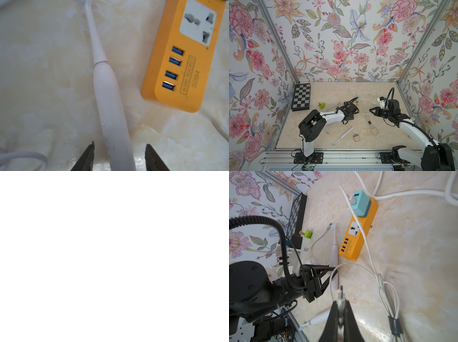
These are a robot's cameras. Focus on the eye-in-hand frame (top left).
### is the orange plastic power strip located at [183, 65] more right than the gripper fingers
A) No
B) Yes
B

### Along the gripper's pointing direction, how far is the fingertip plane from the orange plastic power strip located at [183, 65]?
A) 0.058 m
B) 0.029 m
B

